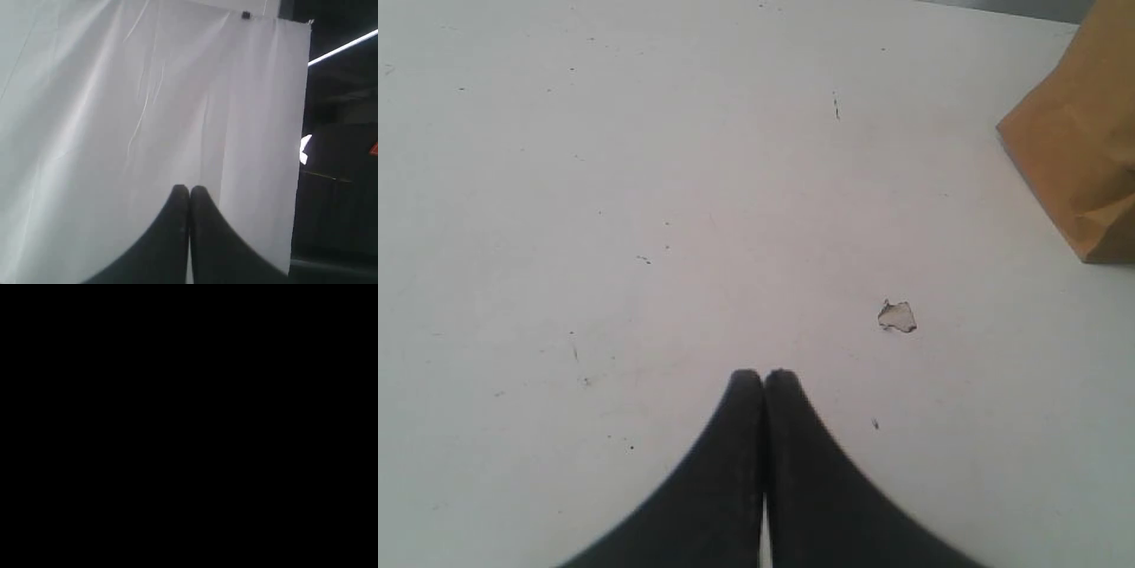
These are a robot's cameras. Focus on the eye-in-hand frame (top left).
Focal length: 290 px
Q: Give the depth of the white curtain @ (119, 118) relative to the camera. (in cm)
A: 61.0 cm
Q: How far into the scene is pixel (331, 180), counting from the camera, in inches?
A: 51.8 in
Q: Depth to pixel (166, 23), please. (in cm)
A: 59.9 cm
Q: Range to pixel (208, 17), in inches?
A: 24.1 in
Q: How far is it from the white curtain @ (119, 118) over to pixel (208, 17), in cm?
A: 28.2 cm
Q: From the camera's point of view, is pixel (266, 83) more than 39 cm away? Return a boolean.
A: true
